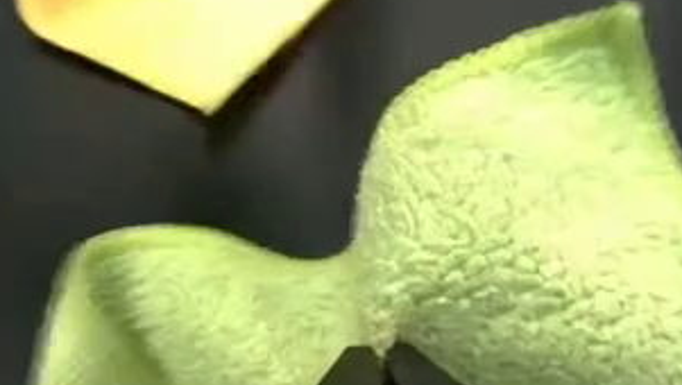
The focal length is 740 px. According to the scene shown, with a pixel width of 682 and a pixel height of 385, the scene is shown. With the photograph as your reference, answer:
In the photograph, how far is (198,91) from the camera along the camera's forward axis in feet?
0.910

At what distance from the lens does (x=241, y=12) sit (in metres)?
0.305

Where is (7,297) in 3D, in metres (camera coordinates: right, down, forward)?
(-0.105, 0.033, 0.223)

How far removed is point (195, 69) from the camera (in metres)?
0.285

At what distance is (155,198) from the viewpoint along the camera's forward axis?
0.250 meters

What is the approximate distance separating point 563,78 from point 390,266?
4.1cm

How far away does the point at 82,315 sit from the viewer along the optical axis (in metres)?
0.129

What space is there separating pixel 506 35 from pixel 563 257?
21.4cm

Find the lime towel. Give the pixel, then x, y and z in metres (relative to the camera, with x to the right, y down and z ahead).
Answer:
(384,304), at (0.006, 0.017, 0.108)

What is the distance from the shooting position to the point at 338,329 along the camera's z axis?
118 millimetres

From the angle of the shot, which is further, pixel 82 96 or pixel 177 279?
pixel 82 96

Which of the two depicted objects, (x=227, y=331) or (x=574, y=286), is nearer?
(x=574, y=286)

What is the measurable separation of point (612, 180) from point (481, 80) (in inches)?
1.00

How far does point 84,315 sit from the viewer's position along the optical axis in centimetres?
13.0

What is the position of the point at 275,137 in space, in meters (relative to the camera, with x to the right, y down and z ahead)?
(-0.024, -0.020, 0.268)

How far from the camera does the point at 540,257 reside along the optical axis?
4.19 inches

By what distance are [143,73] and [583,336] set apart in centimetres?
22.2

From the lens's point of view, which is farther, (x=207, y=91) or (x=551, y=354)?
(x=207, y=91)
